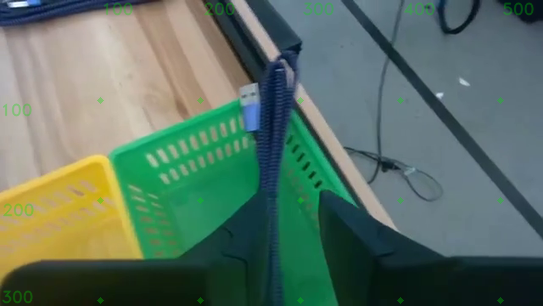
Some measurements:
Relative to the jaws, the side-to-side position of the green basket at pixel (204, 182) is 2 inches left.
